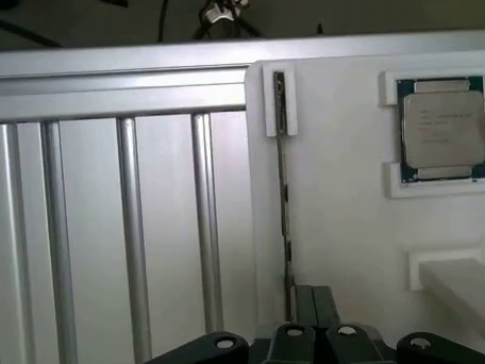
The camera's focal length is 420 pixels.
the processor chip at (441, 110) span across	1.7in.
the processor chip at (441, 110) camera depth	8.2in.
